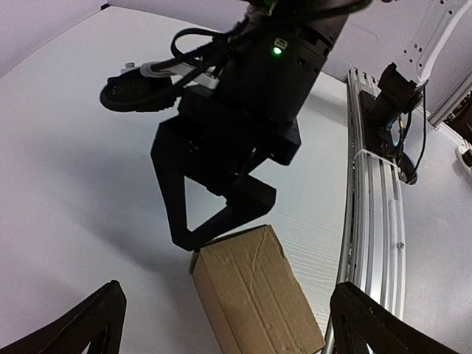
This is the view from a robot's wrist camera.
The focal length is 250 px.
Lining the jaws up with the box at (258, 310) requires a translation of 2 centimetres right and 6 centimetres down.
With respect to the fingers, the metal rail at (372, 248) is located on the right.
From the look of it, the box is 16 centimetres from the camera.
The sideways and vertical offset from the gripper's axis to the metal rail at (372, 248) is 20 centimetres right and 14 centimetres down.
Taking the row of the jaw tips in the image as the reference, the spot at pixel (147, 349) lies below it.
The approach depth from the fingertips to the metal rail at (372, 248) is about 17 centimetres.
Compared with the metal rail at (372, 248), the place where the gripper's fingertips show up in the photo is lower.
